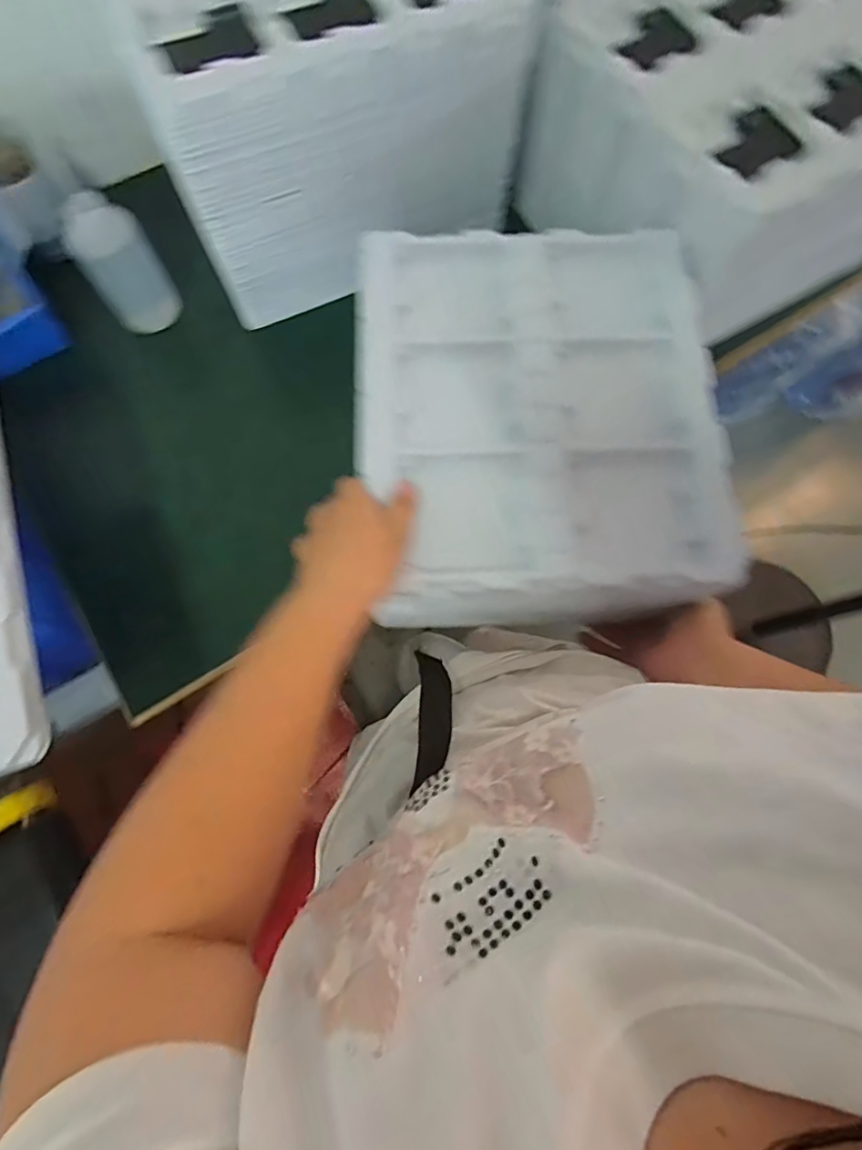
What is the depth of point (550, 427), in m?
0.395
